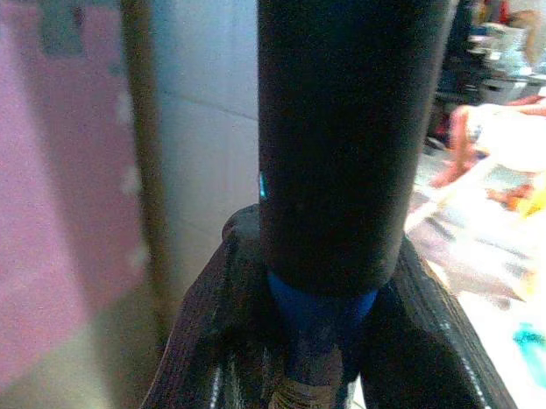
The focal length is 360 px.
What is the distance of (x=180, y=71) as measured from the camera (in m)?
0.532

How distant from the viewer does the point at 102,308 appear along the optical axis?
53.9 centimetres

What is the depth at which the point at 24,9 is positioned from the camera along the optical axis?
328mm

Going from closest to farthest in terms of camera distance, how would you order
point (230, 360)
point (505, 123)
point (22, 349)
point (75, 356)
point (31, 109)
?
point (230, 360), point (31, 109), point (22, 349), point (75, 356), point (505, 123)

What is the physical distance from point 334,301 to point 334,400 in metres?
0.029

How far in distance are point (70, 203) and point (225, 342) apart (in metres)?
0.441

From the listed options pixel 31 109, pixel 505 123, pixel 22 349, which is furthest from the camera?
pixel 505 123

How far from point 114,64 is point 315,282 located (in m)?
0.455

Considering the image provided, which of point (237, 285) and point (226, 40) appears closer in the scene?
point (237, 285)

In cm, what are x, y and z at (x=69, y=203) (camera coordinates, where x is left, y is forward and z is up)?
(24.2, 43.0, 0.1)

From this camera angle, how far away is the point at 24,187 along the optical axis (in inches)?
14.82

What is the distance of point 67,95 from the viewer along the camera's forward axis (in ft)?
1.273

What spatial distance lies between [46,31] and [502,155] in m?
1.220

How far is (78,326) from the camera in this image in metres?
0.507

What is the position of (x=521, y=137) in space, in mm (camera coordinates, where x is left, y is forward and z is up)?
(-755, 1079, 202)

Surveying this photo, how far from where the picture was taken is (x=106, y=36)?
16.03 inches

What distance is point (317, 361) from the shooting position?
0.226ft

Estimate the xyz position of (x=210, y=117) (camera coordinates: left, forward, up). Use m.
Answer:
(0.093, 0.541, 0.131)

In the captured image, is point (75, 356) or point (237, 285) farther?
point (75, 356)

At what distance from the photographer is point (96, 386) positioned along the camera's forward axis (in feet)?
2.008

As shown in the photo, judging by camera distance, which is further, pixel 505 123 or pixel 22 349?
pixel 505 123

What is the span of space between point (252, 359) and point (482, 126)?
131.0 cm

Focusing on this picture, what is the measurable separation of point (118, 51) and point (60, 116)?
10.8 centimetres
